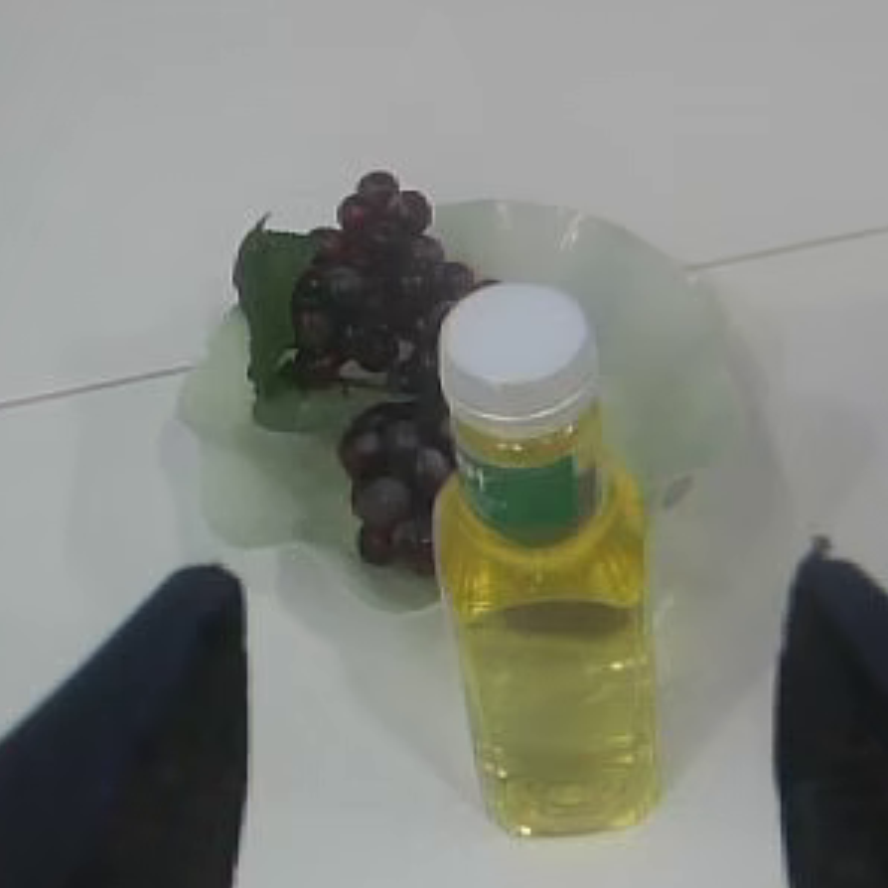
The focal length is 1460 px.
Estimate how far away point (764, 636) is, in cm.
53.1
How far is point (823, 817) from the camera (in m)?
0.105
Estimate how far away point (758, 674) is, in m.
0.519
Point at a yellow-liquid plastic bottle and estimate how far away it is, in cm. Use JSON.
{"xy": [537, 517], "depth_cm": 38.8}
